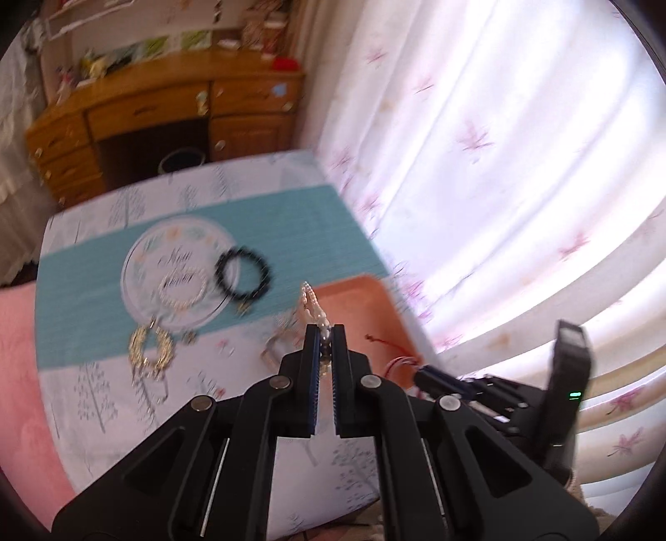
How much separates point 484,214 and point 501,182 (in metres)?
0.070

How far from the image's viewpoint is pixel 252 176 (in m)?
0.493

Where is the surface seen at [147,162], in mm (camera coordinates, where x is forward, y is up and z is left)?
(800, 407, 733)

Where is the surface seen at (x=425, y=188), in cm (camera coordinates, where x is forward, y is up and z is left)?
(42.6, 13.2, -18.0)

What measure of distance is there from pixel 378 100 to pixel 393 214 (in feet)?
0.960

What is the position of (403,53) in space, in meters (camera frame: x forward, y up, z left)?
(0.373, 0.420, -0.157)

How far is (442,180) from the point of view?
0.396m

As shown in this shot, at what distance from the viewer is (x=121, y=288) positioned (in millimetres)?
306

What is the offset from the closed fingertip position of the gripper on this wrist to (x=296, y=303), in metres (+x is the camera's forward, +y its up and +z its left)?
(0.244, -0.028, 0.044)

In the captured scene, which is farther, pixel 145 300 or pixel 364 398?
pixel 145 300

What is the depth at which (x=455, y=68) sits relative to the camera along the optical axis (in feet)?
1.106

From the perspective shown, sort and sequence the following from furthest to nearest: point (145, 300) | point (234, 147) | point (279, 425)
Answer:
point (234, 147) → point (145, 300) → point (279, 425)

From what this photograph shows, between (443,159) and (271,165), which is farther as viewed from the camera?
(271,165)

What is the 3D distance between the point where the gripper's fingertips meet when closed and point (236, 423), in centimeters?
7.8

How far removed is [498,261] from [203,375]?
1.486 ft

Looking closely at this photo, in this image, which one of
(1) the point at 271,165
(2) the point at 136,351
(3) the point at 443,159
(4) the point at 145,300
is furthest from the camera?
(1) the point at 271,165

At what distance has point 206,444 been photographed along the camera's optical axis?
0.052 m

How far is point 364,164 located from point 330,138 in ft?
0.627

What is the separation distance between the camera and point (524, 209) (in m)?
0.297

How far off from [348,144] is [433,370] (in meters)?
0.682

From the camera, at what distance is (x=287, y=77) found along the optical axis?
745mm

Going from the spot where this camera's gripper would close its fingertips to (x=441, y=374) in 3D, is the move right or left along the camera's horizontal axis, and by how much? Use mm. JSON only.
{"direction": "right", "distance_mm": 105}

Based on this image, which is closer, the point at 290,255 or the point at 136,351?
the point at 136,351

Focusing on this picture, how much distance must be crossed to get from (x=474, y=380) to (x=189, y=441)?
0.805 feet

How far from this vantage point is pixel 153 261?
34.5 centimetres

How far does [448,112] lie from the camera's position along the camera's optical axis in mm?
332

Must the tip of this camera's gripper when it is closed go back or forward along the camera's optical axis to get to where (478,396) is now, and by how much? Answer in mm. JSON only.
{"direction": "forward", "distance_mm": 52}
